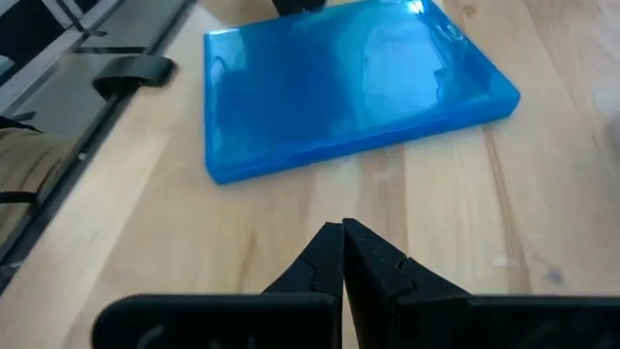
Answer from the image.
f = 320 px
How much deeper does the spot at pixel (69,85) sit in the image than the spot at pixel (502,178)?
59.9 in
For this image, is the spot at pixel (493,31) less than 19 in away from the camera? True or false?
True
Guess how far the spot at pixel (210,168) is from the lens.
6.6 in
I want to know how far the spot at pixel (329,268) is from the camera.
2.7 in
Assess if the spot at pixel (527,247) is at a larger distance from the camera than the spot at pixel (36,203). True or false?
False
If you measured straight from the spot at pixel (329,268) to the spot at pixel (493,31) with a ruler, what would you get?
9.4 in
